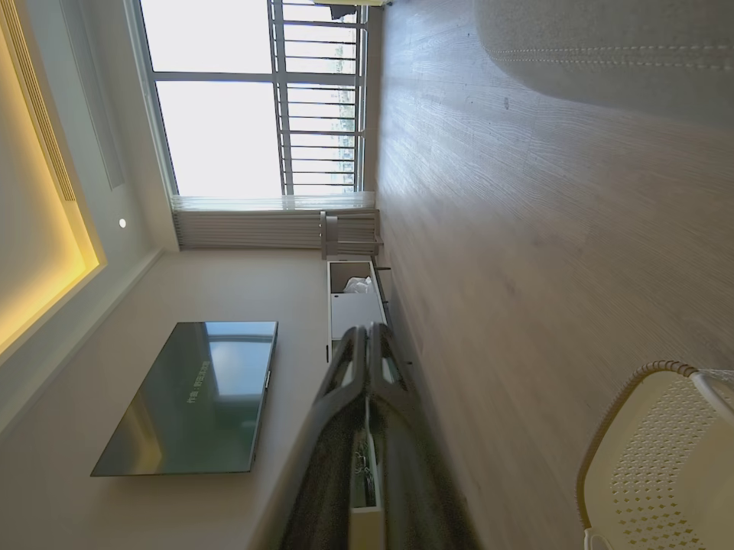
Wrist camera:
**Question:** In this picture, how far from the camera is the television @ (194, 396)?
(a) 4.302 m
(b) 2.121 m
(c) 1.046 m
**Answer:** b

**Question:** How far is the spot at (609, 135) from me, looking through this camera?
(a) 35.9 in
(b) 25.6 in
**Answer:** b

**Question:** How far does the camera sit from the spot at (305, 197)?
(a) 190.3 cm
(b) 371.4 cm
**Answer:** b

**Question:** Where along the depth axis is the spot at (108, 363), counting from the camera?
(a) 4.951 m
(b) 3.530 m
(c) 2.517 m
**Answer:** c

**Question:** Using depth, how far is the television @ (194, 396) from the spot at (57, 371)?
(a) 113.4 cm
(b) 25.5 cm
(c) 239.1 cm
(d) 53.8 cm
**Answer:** a

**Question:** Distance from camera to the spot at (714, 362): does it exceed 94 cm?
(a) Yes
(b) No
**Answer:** b

